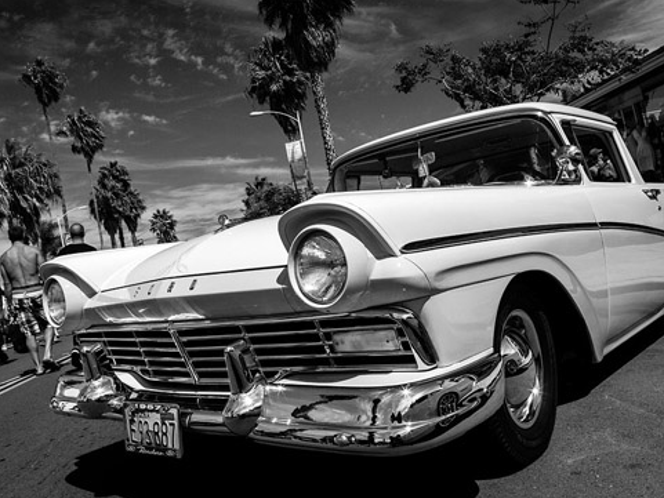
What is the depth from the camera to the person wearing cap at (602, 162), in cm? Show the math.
Edges: (594, 147), (608, 181)
Physical span parallel to the image plane ≈ 21.3 cm
Span in the image = sqrt((608 - 594)^2 + (181 - 147)^2) = 37 px
Focal length ≈ 540 px
Depth = focal length * physical span / span in the image = 540 * 21.3 / 37 = 310.9 cm
